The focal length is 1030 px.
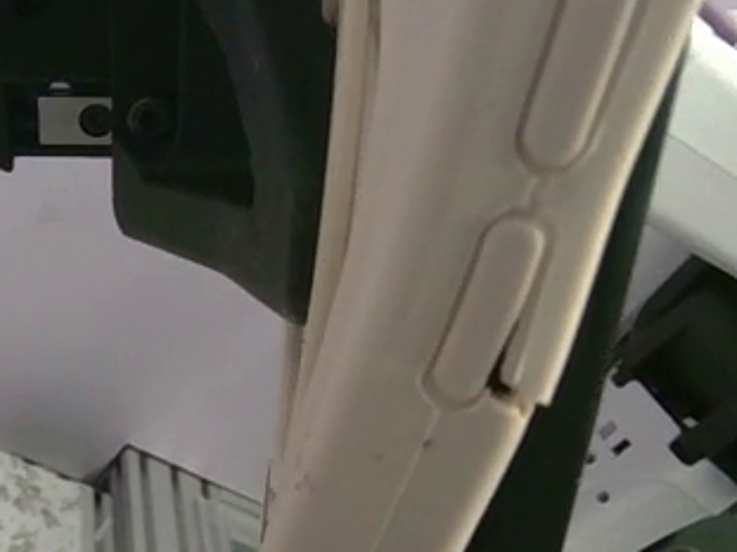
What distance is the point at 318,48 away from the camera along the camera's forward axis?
92 mm

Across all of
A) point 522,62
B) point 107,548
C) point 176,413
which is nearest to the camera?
point 522,62

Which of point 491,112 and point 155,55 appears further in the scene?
point 155,55

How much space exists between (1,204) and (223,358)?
0.681ft

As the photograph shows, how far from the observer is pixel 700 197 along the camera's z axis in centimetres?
35.9

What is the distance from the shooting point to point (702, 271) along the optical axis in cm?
45.9

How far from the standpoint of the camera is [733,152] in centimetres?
35.2

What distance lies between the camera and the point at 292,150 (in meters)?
0.09

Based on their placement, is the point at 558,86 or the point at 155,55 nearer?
the point at 558,86

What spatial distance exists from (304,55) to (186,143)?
0.07 metres

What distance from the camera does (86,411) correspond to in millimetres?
766

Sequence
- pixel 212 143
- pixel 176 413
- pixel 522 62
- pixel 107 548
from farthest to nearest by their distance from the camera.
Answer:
pixel 176 413, pixel 107 548, pixel 212 143, pixel 522 62

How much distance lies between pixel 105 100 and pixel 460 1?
12.3 centimetres

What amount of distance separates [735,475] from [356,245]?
0.41m

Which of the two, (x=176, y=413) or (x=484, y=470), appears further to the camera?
(x=176, y=413)

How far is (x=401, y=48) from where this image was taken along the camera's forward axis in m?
0.07

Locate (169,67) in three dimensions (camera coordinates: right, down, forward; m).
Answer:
(-0.031, -0.032, 0.160)

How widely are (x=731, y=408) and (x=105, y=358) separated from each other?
45.9 centimetres

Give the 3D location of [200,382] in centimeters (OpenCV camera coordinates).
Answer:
(-13.2, 8.3, 78.4)

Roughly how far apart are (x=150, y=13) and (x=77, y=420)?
656mm

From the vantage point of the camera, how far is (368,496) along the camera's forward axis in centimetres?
6.6

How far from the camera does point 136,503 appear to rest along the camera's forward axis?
74.2 centimetres

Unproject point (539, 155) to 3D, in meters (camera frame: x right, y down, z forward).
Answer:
(0.009, -0.006, 0.058)
